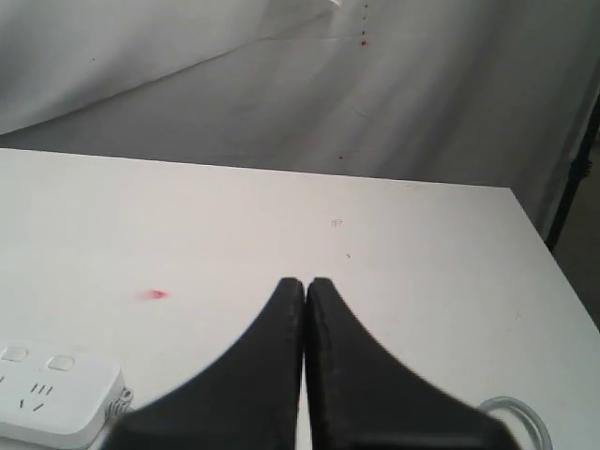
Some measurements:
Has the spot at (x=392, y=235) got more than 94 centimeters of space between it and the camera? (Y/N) N
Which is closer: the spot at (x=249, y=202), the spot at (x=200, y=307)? the spot at (x=200, y=307)
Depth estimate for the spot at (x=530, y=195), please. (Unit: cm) 107 centimeters
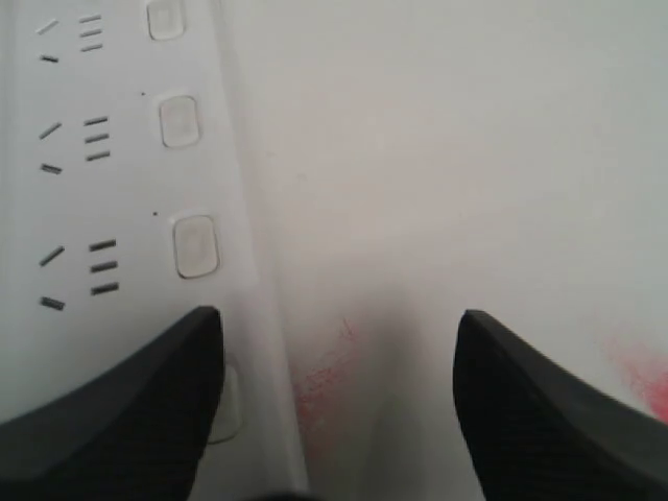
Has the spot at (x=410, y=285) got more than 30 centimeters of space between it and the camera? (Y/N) N
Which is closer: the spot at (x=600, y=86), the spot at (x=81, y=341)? the spot at (x=81, y=341)
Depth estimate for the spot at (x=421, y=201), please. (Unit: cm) 17 centimeters
